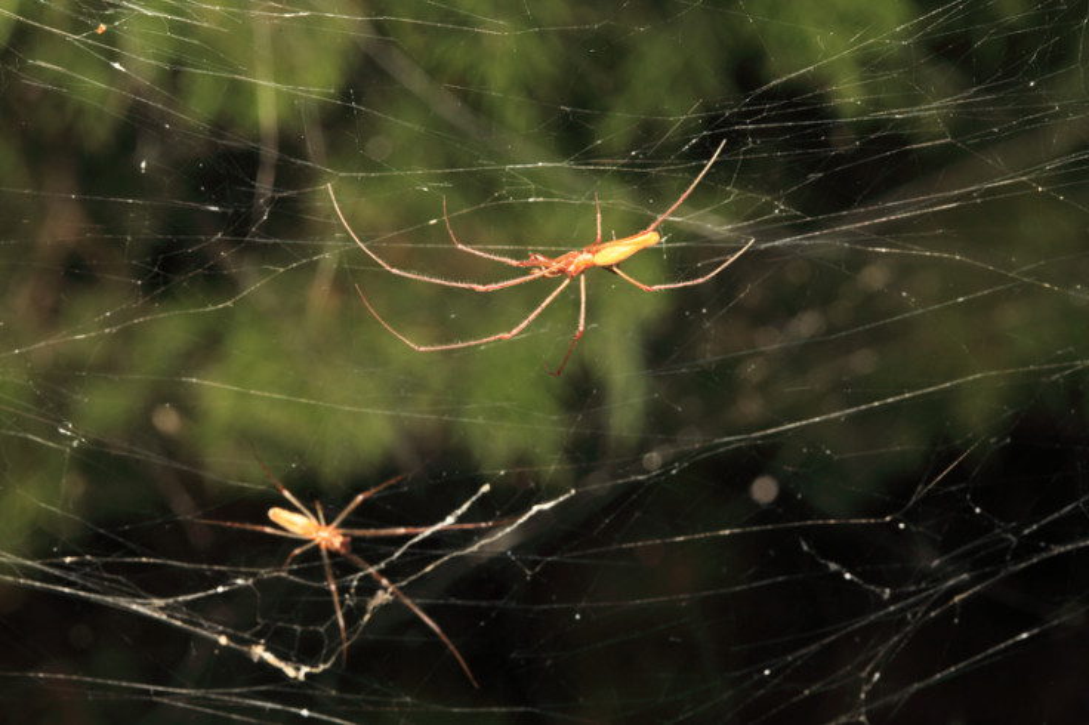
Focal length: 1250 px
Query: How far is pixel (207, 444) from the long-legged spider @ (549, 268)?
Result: ~4.7 cm.
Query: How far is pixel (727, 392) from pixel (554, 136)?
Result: ~3.8 cm.
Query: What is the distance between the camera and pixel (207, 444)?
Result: ~15.1 cm.
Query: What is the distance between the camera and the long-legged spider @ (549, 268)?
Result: ~13.9 cm.
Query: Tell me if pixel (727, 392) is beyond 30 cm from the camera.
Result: No.
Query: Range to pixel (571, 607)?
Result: ~15.8 cm.
